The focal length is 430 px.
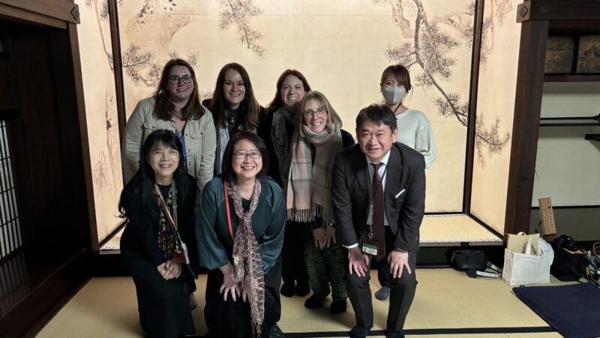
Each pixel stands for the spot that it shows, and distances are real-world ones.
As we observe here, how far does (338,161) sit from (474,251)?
154 cm

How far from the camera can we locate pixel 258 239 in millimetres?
2170

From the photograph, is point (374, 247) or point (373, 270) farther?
point (373, 270)

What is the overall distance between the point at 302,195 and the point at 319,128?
400 millimetres

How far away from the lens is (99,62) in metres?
3.20

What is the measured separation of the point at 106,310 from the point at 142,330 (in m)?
0.36

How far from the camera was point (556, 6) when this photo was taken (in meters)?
2.80

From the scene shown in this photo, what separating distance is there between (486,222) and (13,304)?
3314 mm

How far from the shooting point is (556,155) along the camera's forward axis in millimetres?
3658

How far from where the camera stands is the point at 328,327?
7.94ft

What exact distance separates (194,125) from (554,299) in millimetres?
2422

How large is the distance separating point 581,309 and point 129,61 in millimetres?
3582

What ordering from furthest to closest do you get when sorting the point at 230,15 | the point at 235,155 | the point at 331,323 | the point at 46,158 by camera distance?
the point at 230,15, the point at 46,158, the point at 331,323, the point at 235,155

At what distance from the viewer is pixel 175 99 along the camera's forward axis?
96.8 inches

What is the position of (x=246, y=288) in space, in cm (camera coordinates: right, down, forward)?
(-26, 58, 210)

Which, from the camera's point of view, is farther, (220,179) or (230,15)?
(230,15)

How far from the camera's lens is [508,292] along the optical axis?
9.24 ft

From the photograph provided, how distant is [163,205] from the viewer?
84.7 inches

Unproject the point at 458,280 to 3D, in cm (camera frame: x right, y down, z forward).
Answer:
(110, 77, 300)

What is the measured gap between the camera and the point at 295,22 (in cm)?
347

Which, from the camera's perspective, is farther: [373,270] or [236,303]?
[373,270]

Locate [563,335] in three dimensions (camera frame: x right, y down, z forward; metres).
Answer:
(1.41, 0.89, 2.32)

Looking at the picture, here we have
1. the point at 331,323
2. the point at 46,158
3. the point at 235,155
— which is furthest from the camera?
the point at 46,158
